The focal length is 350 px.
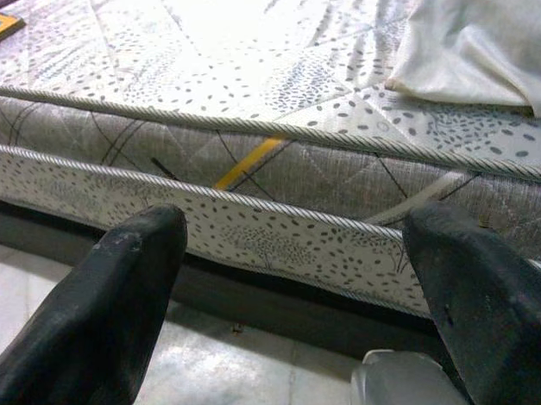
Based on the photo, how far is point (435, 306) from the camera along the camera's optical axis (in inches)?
3.26

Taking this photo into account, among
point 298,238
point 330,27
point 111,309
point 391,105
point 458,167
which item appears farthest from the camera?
point 330,27

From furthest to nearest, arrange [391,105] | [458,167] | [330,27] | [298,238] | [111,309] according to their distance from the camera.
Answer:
[330,27], [298,238], [391,105], [458,167], [111,309]

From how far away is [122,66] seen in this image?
0.408m

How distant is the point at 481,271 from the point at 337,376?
0.543 meters

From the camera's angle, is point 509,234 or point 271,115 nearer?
point 509,234

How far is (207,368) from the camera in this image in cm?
57.6

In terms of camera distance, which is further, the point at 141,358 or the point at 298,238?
the point at 298,238

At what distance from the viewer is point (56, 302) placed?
58 mm

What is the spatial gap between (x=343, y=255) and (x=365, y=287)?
6.0 centimetres

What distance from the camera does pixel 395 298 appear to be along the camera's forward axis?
14.80 inches

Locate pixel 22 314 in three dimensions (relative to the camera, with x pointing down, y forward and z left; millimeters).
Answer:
(209, 657, 462)

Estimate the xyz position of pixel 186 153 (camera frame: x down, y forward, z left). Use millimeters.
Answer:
(-46, 331, 79)

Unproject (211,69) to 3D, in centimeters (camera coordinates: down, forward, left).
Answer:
(-14.4, 37.8, 6.4)

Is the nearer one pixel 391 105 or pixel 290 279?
pixel 391 105

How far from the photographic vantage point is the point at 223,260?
1.487 ft

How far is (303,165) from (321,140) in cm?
2.5

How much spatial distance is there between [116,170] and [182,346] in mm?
365

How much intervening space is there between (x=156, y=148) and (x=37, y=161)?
181 millimetres

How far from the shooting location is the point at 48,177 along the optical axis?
44.2 centimetres

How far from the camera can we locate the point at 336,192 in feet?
0.962

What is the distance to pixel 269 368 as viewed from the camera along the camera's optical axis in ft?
1.843

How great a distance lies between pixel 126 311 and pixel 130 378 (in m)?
0.015
